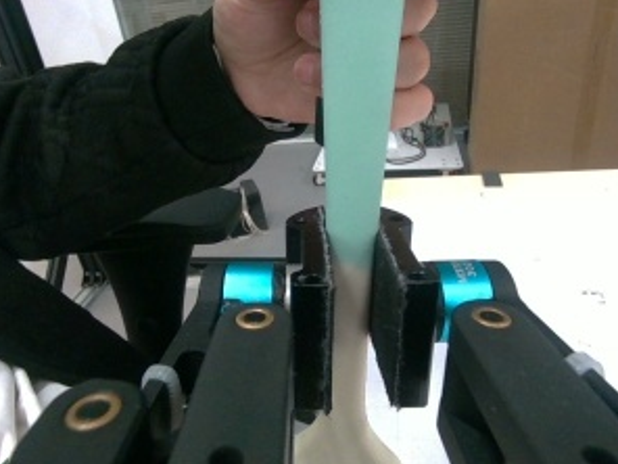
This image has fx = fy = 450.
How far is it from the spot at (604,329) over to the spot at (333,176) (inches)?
11.6 inches
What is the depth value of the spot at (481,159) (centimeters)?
186.6 centimeters
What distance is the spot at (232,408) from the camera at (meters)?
0.051 meters
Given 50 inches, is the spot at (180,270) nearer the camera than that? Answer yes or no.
yes
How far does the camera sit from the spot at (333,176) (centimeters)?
8.8 centimeters
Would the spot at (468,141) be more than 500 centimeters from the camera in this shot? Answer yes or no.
no
